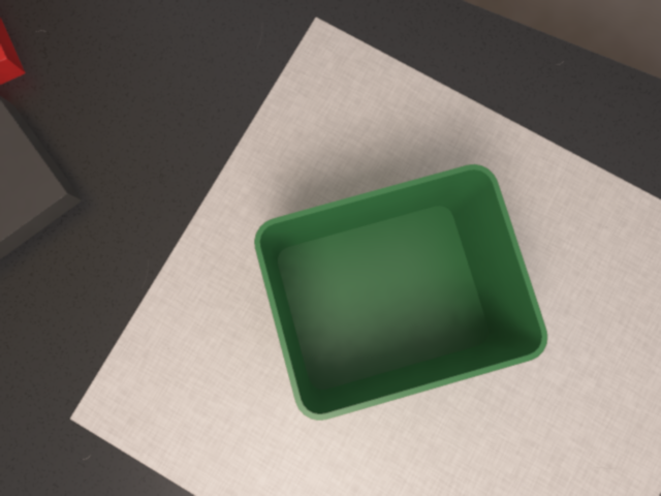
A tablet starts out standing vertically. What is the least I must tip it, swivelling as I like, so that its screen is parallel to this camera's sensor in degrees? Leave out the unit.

82

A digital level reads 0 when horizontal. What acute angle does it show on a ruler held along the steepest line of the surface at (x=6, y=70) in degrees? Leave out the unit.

90

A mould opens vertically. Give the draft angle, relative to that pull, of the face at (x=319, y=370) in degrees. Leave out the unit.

90

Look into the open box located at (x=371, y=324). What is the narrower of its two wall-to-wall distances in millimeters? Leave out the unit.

113

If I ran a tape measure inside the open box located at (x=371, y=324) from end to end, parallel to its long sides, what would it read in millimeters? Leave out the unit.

143

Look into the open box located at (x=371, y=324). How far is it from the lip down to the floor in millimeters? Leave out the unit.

103

